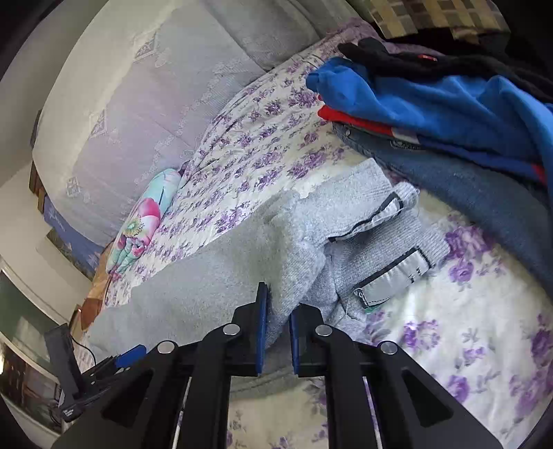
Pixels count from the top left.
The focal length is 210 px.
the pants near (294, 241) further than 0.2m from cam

no

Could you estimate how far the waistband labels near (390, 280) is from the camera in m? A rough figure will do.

I'd estimate 0.10m.

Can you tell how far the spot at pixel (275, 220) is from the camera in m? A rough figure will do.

I'd say 0.14m.

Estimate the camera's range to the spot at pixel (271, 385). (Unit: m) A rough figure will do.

It's about 0.12m away.

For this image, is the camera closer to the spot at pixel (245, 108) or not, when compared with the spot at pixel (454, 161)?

no

